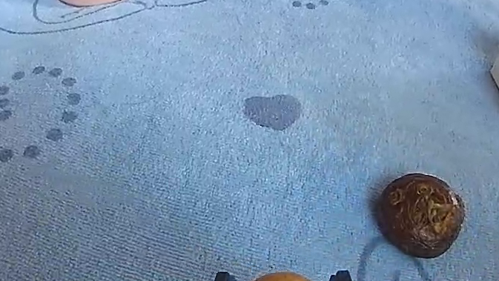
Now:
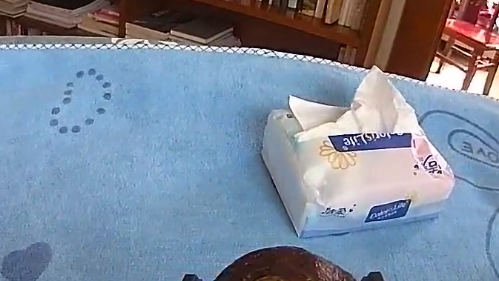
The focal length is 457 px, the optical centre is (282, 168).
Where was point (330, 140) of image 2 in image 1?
out of view
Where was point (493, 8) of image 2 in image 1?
out of view
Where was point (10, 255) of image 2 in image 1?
[253, 99]
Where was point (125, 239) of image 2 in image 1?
[379, 111]
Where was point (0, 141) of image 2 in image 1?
[225, 0]
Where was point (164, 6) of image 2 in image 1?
out of view
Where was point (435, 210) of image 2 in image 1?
out of view
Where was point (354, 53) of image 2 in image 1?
out of view
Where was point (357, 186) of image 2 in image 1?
out of view
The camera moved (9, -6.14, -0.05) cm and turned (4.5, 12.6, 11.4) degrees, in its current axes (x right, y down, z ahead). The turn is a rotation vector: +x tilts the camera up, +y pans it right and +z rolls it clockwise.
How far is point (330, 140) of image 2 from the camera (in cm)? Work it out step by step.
In image 1: out of view, so can't triangulate
Depth by eye ≈ 31.0 cm
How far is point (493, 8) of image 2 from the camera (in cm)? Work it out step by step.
In image 1: out of view, so can't triangulate
Depth by eye ≈ 280.2 cm
